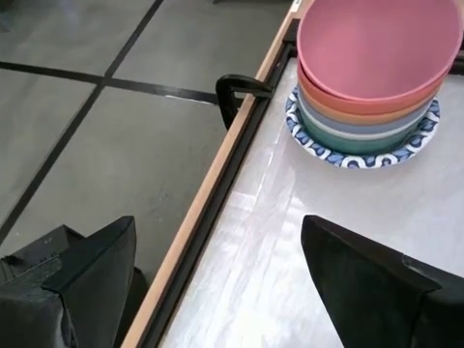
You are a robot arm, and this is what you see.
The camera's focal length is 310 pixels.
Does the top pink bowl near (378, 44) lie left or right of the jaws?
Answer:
right
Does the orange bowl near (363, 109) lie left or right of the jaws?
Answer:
right
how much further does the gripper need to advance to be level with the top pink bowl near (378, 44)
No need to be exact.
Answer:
245 mm
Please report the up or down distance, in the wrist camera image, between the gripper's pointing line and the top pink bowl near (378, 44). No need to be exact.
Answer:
up 74 mm
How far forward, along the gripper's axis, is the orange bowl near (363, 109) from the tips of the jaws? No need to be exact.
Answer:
220 mm
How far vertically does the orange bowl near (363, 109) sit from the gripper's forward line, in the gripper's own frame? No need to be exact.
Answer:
up 12 mm
